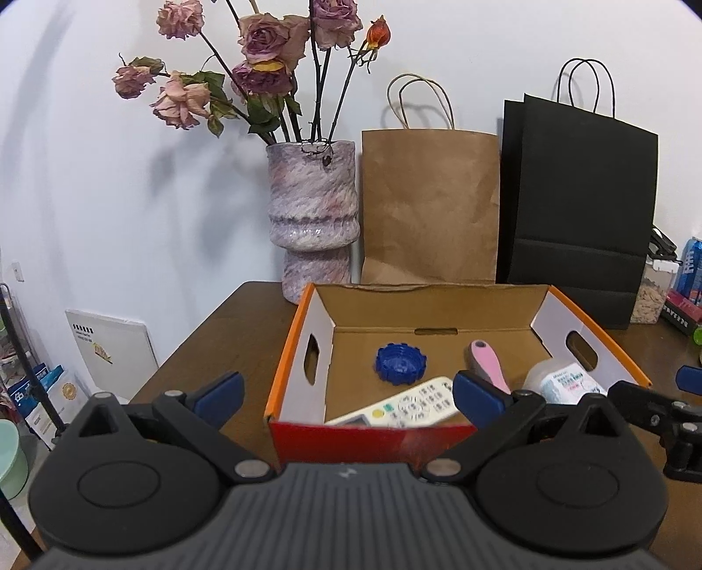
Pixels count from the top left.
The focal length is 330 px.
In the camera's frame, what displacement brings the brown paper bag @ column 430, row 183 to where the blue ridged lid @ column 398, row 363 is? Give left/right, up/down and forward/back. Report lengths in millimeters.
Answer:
64 millimetres to the left, 232 millimetres down, 103 millimetres back.
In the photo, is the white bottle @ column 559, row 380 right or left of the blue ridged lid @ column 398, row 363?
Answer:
Right.
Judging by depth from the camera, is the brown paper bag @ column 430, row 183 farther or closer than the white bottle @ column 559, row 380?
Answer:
Farther.
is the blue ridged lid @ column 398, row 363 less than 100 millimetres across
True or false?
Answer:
True.
